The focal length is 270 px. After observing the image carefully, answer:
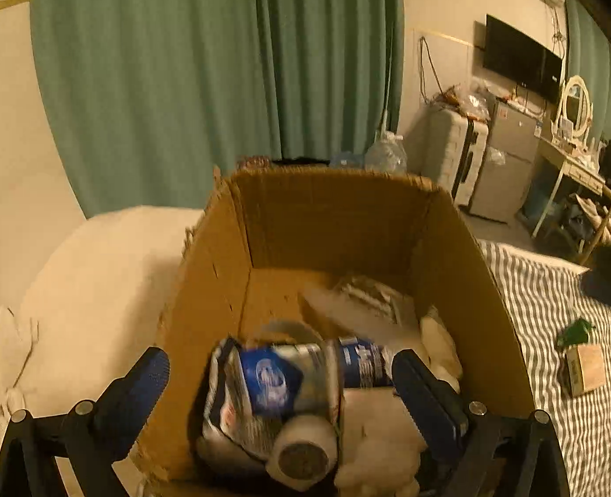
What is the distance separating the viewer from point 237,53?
1.206 m

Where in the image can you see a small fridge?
[506, 157]

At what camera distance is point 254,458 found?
5.71 inches

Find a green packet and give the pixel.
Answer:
[574, 331]

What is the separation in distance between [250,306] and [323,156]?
187.2 centimetres

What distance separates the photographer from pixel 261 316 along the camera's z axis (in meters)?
0.304

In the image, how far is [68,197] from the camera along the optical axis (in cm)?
39.3

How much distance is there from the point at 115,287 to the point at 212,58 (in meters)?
0.977

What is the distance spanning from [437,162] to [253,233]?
1577mm

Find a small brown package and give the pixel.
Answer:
[583,368]

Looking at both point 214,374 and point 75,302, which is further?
point 75,302

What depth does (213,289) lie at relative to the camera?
222 millimetres

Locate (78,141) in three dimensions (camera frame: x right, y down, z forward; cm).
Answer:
(-51.6, -26.6, 42.7)

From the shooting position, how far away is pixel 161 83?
0.662m

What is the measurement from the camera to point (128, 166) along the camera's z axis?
24.61 inches

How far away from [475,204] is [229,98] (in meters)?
1.614

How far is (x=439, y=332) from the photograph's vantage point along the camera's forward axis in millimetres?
218

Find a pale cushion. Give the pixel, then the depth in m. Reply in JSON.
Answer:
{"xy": [92, 289], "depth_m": 0.329}

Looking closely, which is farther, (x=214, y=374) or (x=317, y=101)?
(x=317, y=101)

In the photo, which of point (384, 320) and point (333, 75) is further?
point (333, 75)

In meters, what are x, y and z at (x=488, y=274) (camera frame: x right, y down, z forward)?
(0.144, 0.016, 0.176)

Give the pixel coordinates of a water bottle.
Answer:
(385, 155)

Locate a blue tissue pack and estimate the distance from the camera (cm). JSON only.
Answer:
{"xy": [277, 381], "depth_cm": 17.4}
